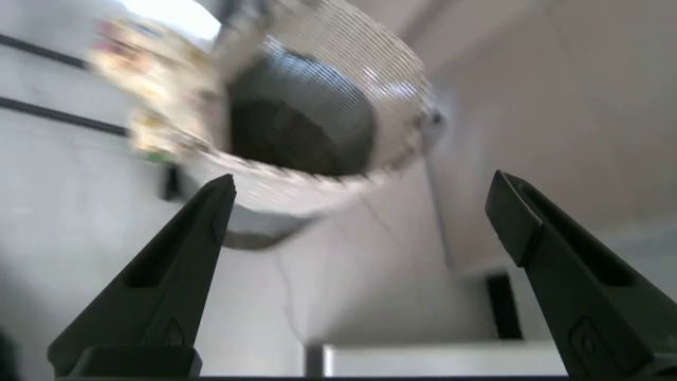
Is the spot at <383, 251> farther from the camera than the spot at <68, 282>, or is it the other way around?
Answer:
spot at <383, 251>
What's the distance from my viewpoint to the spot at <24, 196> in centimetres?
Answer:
62.5
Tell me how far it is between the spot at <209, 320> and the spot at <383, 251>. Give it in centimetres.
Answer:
55.8
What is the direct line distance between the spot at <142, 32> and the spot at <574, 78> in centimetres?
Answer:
117.8
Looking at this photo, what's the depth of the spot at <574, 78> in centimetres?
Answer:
103.9
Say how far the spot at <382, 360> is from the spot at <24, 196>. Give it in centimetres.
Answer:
72.4
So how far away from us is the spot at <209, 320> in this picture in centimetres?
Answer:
72.6
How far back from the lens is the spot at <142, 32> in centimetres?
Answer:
31.2
